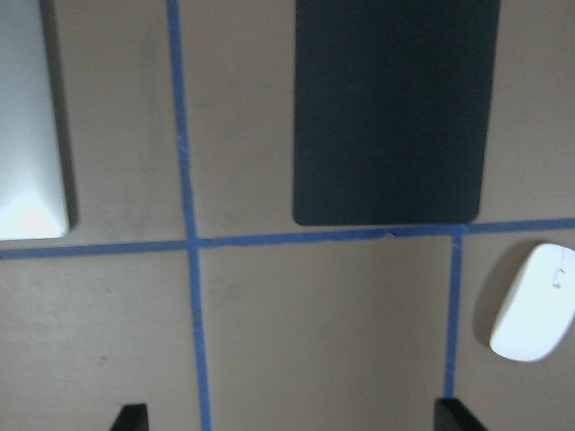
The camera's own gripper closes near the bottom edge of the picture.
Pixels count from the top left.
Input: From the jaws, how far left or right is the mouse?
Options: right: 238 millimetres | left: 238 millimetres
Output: right: 238 millimetres
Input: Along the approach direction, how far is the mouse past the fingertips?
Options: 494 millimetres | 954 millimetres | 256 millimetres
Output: 256 millimetres
